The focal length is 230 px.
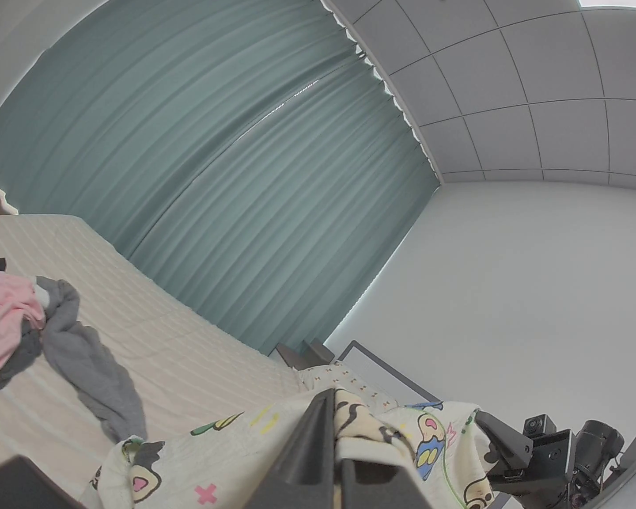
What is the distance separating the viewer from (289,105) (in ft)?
5.11

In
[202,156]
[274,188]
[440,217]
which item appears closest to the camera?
[202,156]

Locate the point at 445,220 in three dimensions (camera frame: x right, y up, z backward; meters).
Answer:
(1.226, 0.346, -2.023)

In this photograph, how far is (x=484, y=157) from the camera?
1.79m

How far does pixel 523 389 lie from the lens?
2.461ft

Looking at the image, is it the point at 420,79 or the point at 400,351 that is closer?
the point at 400,351

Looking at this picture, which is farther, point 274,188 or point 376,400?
point 274,188

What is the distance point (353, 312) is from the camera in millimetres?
2025

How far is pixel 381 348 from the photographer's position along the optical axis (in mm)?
1555

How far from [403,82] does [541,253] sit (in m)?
1.87

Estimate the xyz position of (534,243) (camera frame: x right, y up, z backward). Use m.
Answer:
(1.531, 0.112, -1.222)

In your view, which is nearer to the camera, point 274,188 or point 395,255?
point 274,188

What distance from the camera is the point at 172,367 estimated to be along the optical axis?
0.61 meters

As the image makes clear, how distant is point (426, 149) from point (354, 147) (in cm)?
95.9

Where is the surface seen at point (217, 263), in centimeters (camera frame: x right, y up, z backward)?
(-68.7, -5.4, -149.9)

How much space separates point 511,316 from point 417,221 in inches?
56.93

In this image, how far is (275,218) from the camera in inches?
65.11

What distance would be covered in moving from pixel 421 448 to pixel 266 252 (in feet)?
5.32

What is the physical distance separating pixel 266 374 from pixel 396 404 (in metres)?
0.77

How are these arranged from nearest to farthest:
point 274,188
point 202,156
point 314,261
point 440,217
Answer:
1. point 202,156
2. point 274,188
3. point 314,261
4. point 440,217

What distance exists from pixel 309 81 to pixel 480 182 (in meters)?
1.91

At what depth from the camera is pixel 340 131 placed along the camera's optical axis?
1.78 m

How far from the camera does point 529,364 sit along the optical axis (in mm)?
812
